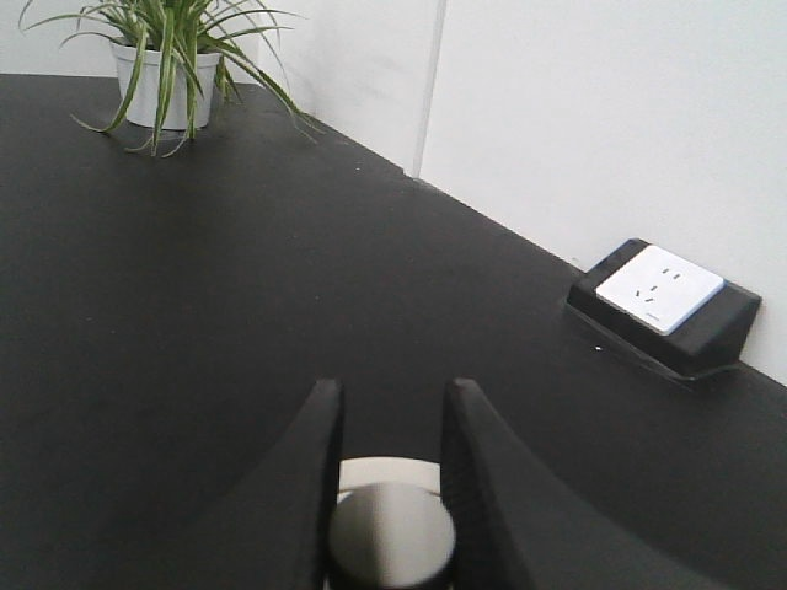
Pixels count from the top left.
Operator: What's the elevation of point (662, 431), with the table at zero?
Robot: ~0.000 metres
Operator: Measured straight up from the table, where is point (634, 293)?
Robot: ~0.040 metres
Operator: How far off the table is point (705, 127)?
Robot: ~0.197 metres
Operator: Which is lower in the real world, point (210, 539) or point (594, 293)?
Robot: point (594, 293)
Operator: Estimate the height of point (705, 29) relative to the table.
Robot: ~0.283 metres
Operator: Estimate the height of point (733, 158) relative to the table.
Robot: ~0.178 metres
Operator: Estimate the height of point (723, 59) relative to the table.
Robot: ~0.260 metres
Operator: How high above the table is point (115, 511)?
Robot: ~0.000 metres
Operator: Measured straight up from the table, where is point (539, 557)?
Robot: ~0.231 metres
